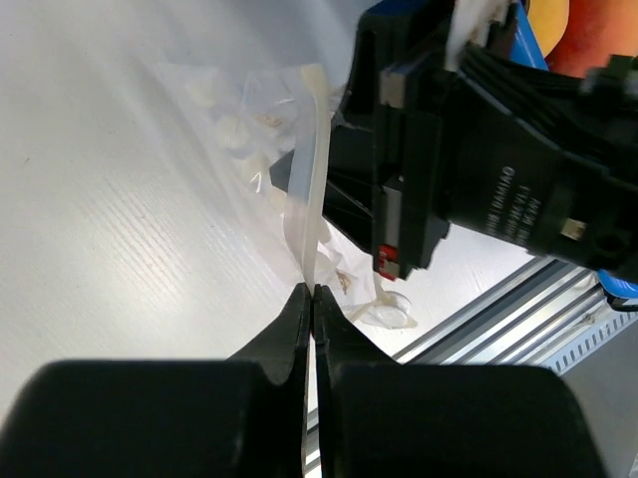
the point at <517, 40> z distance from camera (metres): 0.183
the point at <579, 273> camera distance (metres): 0.422
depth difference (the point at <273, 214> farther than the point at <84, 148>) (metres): 0.051
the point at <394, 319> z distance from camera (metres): 0.364
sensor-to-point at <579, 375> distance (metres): 0.474
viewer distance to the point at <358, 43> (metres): 0.119
